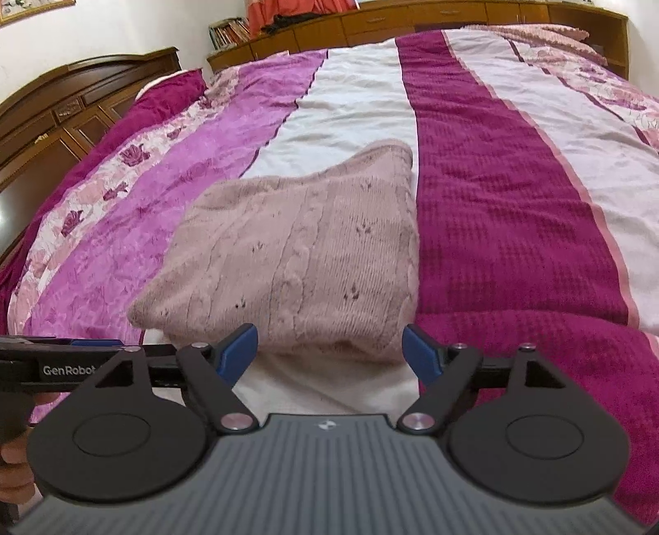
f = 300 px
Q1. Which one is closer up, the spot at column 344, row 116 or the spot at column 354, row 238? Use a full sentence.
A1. For the spot at column 344, row 116 versus the spot at column 354, row 238, closer to the camera is the spot at column 354, row 238.

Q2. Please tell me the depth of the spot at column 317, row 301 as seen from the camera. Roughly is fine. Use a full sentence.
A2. The spot at column 317, row 301 appears at a camera distance of 18 centimetres.

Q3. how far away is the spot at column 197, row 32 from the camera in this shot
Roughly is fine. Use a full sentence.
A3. In this image, the depth of the spot at column 197, row 32 is roughly 200 centimetres.

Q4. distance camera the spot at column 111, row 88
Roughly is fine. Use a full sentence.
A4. The depth of the spot at column 111, row 88 is 120 centimetres.

